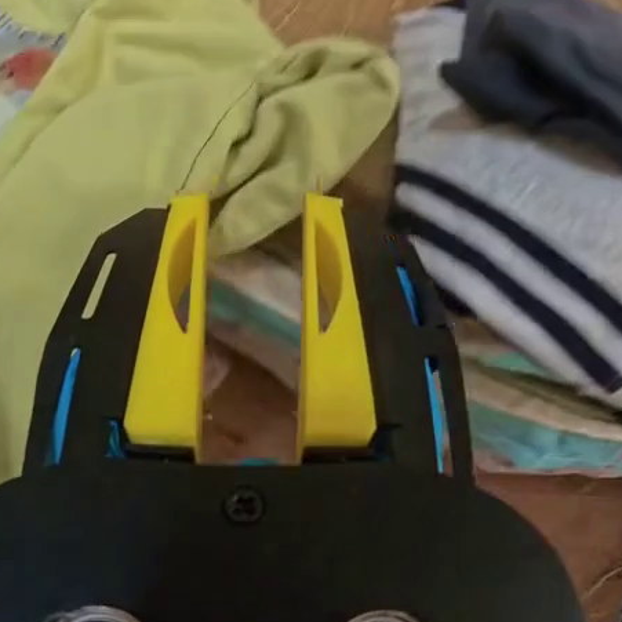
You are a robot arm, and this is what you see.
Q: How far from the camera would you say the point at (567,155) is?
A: 0.181 m.
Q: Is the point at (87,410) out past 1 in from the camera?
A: Yes.
